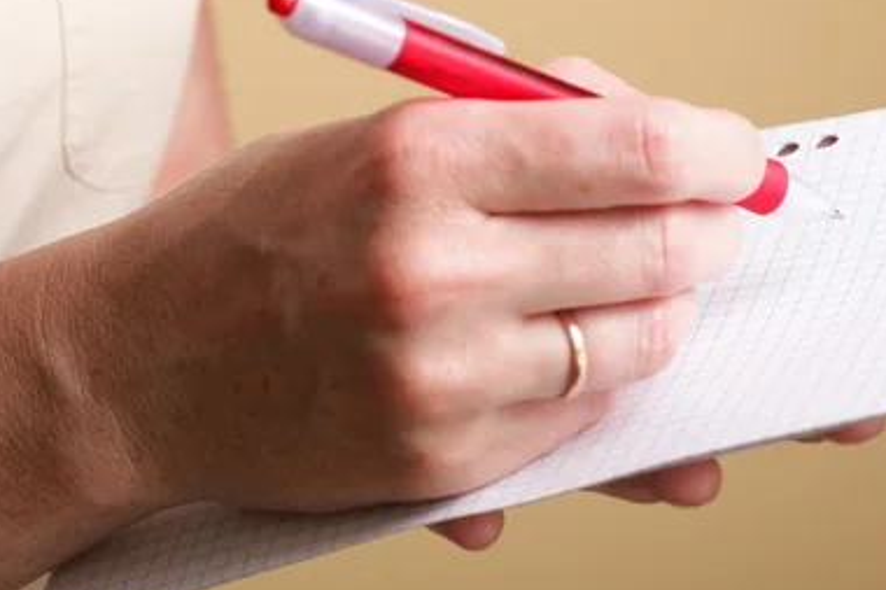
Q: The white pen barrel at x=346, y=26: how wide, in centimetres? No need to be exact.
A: 1 centimetre
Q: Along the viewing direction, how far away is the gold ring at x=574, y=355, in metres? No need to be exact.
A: 0.62 metres
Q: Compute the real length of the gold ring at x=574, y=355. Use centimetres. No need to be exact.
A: 2 centimetres
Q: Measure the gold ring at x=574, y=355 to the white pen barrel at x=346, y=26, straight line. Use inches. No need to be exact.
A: 3 inches
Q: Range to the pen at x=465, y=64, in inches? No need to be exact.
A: 24 inches
